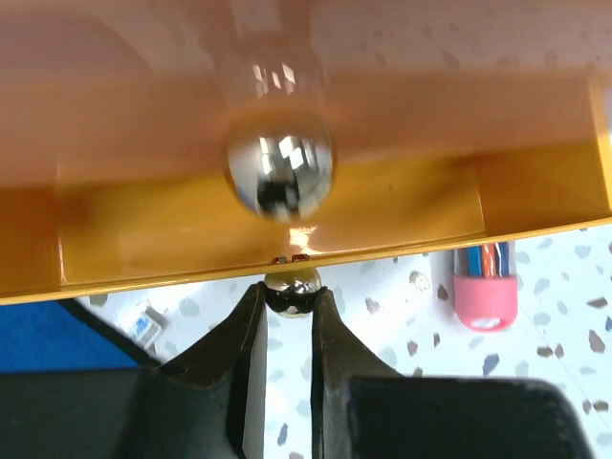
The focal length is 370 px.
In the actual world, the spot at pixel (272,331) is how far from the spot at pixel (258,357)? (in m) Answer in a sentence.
The Euclidean distance from the spot at pixel (272,331) to the spot at pixel (258,357) measures 0.166 meters.
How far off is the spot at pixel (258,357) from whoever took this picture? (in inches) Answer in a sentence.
In camera coordinates, the spot at pixel (258,357) has a depth of 4.6 inches.
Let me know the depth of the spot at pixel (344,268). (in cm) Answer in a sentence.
From where the picture was taken, the spot at pixel (344,268) is about 28.6 centimeters away.
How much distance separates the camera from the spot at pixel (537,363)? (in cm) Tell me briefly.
The depth of the spot at pixel (537,363) is 30.0 centimeters.
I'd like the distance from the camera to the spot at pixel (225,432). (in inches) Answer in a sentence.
Measured from the camera, the spot at pixel (225,432) is 2.9 inches away.
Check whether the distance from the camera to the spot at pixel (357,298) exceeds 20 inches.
No
